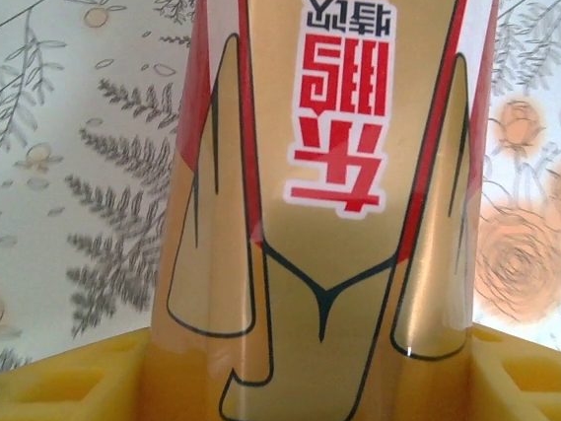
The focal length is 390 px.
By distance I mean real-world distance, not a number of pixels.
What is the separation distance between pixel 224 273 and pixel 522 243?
5.29 inches

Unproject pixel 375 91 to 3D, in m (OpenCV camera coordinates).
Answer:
(0.015, -0.020, 0.062)

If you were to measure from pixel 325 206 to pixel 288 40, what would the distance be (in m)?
0.028

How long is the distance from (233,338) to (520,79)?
162 mm

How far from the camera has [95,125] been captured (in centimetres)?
14.1

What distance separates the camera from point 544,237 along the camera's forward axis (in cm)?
14.9

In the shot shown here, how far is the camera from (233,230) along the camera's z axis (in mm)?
63

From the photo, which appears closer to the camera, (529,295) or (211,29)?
(211,29)

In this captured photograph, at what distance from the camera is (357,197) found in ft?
0.202

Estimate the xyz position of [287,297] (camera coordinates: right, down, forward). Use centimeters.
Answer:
(0.1, 1.4, 6.2)

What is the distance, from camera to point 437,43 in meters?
0.063

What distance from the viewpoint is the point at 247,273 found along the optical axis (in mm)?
62

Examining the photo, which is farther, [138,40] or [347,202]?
[138,40]

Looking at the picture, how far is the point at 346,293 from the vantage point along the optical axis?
0.062 m

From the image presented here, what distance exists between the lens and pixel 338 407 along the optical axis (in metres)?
0.062

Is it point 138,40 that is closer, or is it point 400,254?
point 400,254

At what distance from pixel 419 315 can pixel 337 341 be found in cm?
1.4

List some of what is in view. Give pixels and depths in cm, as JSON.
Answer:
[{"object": "red-and-gold bottle", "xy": [315, 210], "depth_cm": 6.1}]
